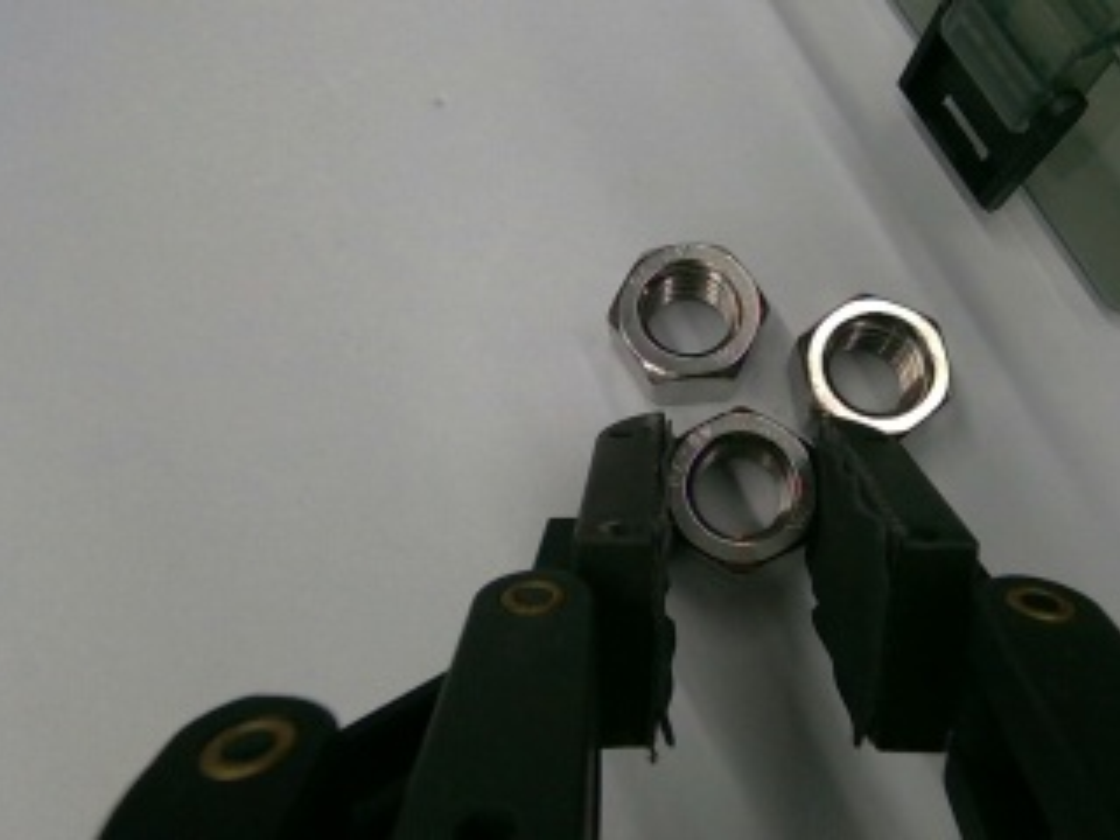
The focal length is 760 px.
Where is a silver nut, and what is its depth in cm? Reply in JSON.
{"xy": [684, 271], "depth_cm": 11.1}
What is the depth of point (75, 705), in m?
0.105
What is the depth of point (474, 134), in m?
0.130
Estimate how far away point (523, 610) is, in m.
0.064
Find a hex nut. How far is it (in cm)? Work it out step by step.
Pixel: (740, 432)
Edges: (686, 433), (795, 542)
Size in pixels = √((795 − 686)² + (542 − 433)²) = 154 px
Real size ≈ 1.8 cm
Depth = focal length × real size ÷ size in pixels = 760 × 1.8 ÷ 154 = 8.9 cm
